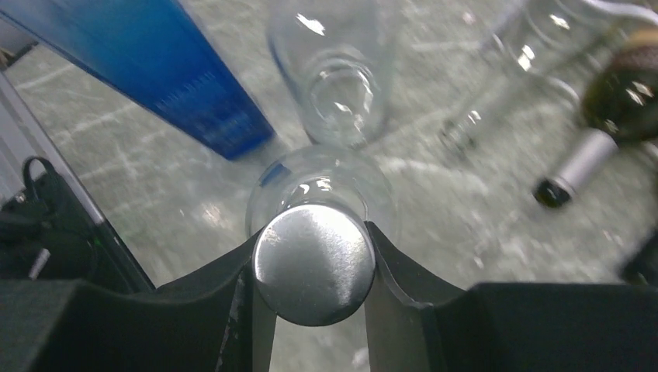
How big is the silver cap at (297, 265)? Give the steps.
True size ≈ 3.4 cm
Endpoints: (253, 265), (375, 265)
Apparent size = 375 − 253 = 122 px
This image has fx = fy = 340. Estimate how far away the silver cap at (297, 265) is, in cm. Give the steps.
Depth = focal length × true size ÷ apparent size = 340 × 3.4 ÷ 122 = 9.5 cm
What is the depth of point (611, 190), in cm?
31.9
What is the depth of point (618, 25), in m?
0.28
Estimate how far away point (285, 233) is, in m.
0.09
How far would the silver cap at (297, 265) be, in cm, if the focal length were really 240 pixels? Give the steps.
Depth = focal length × true size ÷ apparent size = 240 × 3.4 ÷ 122 = 6.7 cm
